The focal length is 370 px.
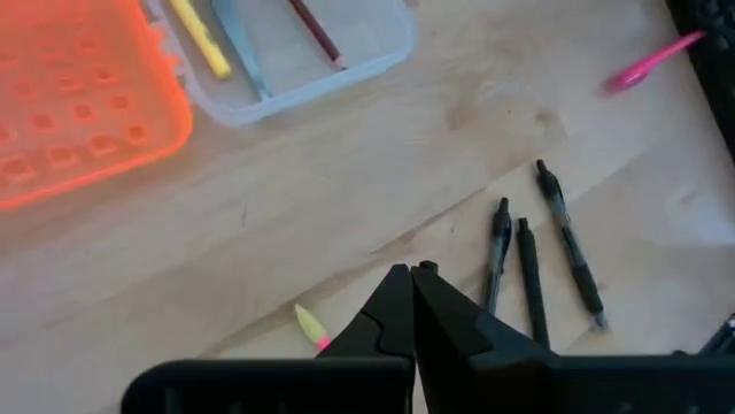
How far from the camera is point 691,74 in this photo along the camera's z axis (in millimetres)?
391

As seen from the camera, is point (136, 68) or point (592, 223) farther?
point (592, 223)

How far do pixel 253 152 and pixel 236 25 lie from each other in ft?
0.23

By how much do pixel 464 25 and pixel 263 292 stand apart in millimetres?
238

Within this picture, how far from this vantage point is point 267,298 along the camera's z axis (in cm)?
21.6

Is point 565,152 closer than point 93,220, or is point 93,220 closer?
point 93,220

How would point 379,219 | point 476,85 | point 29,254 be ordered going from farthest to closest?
1. point 476,85
2. point 379,219
3. point 29,254

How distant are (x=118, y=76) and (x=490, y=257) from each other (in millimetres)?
255

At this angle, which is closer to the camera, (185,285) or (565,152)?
(185,285)

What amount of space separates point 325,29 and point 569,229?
0.787 ft

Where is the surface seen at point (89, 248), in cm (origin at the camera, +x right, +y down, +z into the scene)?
(-14.3, 1.9, 18.7)

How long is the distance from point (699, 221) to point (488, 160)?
0.27 m

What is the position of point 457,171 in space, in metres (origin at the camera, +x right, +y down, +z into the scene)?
(0.063, -0.028, 0.269)

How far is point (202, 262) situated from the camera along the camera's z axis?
205mm

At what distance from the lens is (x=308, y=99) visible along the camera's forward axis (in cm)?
22.6

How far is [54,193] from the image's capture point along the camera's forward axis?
0.584 feet

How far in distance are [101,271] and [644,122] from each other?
448mm

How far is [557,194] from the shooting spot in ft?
0.98

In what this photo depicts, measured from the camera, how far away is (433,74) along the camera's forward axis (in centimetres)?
26.7

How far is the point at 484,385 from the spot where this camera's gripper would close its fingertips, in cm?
5.6

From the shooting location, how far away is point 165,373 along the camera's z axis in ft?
0.12

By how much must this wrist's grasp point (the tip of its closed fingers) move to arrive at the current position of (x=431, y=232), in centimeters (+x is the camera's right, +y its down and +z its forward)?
(3.2, -0.4, 14.7)

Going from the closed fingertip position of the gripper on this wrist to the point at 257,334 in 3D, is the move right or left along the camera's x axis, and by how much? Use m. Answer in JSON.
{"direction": "left", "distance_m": 0.075}

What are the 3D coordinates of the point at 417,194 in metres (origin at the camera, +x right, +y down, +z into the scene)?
(0.032, -0.011, 0.255)

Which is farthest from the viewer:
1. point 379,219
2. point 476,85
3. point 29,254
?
point 476,85

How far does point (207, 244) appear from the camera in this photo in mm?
207

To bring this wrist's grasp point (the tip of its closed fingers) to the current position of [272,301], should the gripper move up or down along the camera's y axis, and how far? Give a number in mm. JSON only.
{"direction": "down", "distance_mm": 34}
